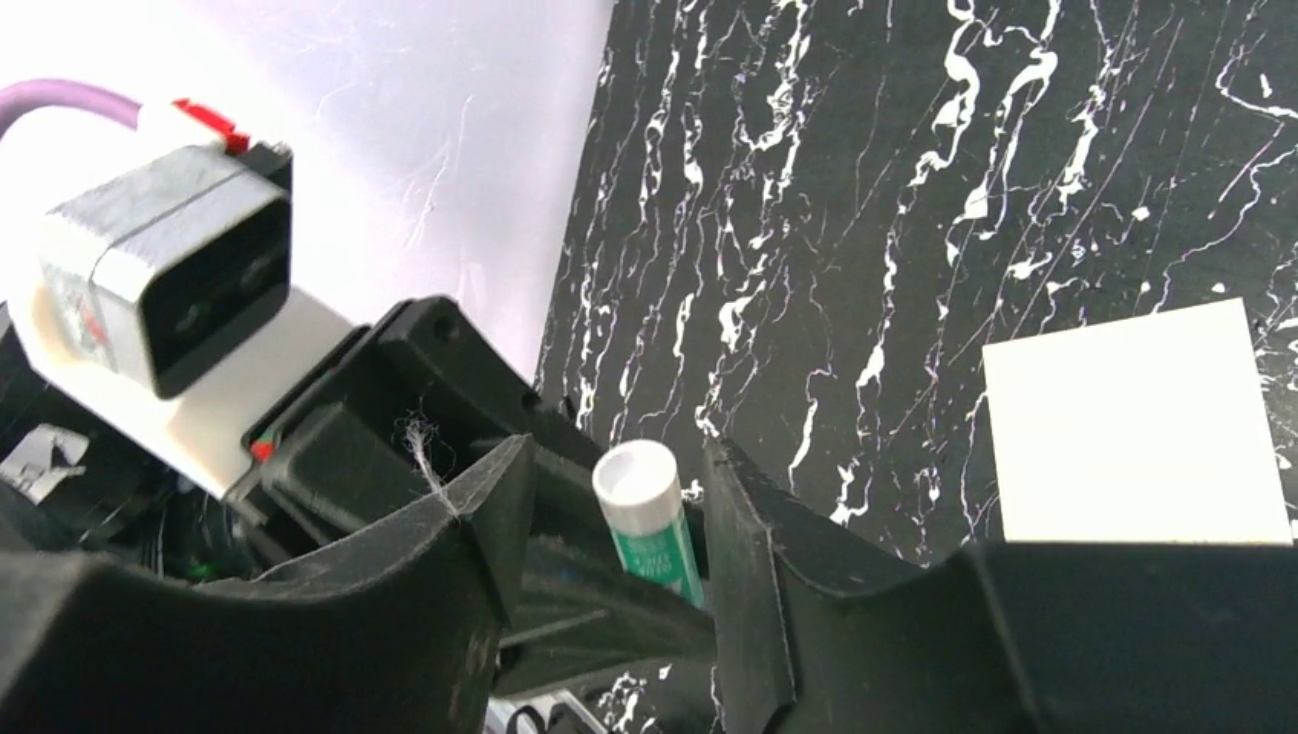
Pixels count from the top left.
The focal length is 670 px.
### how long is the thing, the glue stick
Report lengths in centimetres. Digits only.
3.6

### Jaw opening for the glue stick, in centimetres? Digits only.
1.7

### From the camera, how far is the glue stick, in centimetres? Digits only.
15.5

